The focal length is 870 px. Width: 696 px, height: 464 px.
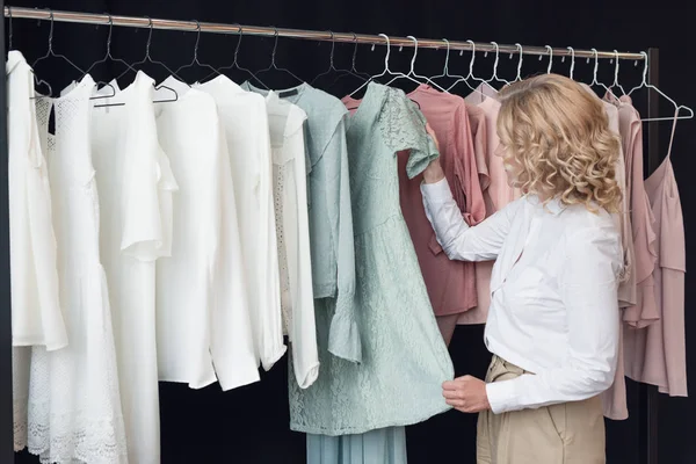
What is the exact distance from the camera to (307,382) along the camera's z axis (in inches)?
95.0

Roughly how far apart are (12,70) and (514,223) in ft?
4.35

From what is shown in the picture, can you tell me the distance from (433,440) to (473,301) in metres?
1.41

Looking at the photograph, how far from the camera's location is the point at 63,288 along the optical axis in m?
2.17

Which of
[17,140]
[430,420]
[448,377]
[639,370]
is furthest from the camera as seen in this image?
[430,420]

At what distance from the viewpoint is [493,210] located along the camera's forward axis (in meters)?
2.81

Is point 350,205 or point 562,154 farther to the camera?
point 350,205

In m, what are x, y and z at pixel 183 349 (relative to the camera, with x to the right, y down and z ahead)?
(-0.43, 0.31, 2.27)

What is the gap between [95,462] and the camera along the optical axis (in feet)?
6.95

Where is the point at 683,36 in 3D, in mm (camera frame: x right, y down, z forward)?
(1535, -893, 3988)

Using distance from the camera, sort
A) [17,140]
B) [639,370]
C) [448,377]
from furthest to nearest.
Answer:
1. [639,370]
2. [448,377]
3. [17,140]

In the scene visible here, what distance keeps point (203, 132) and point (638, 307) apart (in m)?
1.58

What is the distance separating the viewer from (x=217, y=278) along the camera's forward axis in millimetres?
2281

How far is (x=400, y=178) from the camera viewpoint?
2.67 meters

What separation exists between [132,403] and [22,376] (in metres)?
0.29

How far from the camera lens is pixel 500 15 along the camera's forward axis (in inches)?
151

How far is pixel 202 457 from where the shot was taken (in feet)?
11.6

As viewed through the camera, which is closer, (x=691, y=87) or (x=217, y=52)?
(x=217, y=52)

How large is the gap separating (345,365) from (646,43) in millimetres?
2369

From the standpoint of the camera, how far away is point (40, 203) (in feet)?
6.70

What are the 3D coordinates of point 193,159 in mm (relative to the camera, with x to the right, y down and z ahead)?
(-401, -188, 2262)

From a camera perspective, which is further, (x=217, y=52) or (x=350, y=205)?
(x=217, y=52)

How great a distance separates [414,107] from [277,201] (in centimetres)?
49
